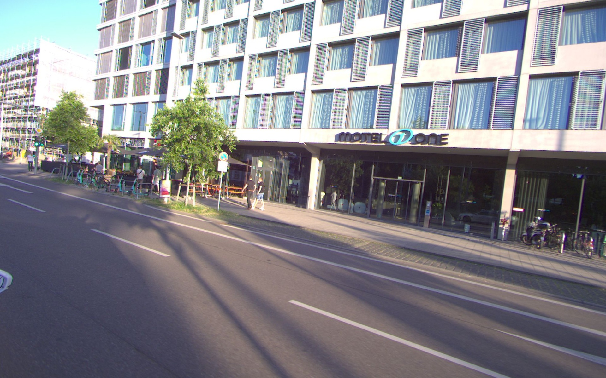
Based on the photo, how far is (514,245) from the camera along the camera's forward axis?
14370 millimetres

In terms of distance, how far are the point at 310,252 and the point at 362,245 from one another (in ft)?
9.21

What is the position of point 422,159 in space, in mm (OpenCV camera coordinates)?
(6952, -2134, 18309)

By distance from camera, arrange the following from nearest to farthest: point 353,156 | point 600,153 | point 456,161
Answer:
point 600,153 → point 456,161 → point 353,156

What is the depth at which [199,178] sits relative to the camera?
16.1m

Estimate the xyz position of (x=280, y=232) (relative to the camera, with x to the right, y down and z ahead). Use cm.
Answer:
(-91, 128, 1188)

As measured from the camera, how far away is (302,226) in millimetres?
13624

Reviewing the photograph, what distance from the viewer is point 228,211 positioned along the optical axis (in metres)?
15.8

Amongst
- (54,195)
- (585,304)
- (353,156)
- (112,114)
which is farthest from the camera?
(112,114)

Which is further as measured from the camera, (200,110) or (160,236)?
(200,110)

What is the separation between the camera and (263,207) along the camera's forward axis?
59.2 feet

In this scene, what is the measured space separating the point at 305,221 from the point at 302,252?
667cm

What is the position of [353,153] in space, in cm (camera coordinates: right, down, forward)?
(326, -281, 2060)

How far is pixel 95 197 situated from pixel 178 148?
16.9 feet

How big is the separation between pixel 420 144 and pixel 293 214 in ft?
25.0

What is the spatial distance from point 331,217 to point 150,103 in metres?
25.2

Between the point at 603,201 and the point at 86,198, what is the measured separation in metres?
52.9

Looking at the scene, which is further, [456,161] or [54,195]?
[456,161]

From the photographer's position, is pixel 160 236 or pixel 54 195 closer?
pixel 160 236

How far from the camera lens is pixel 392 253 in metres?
10.1

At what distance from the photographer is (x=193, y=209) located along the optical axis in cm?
1525

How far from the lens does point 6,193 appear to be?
1257 centimetres

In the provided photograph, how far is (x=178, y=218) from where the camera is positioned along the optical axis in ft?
40.1
